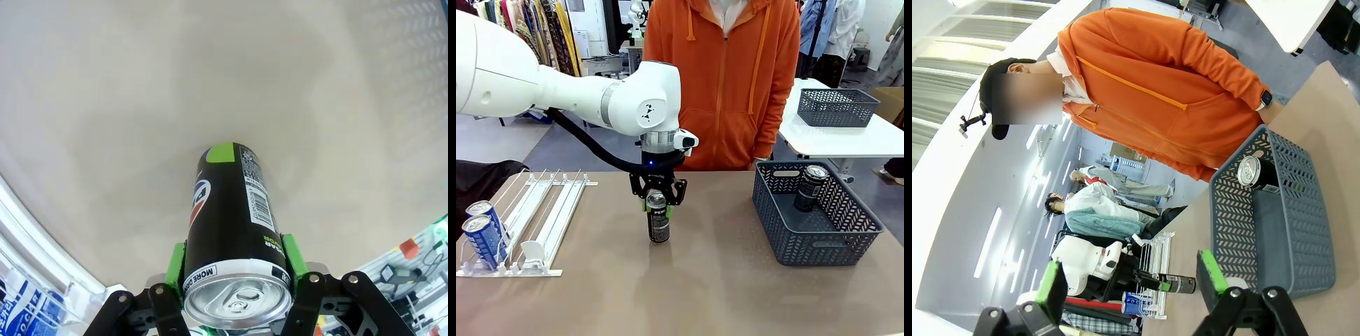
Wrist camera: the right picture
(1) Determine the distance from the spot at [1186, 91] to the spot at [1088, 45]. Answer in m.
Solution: 0.271 meters
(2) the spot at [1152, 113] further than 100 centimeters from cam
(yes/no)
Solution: No
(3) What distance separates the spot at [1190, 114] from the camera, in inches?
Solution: 25.4 inches
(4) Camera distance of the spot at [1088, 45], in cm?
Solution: 56.7 centimeters
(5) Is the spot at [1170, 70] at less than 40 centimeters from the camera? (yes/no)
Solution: No
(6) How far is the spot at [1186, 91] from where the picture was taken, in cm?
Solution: 61.4 centimeters
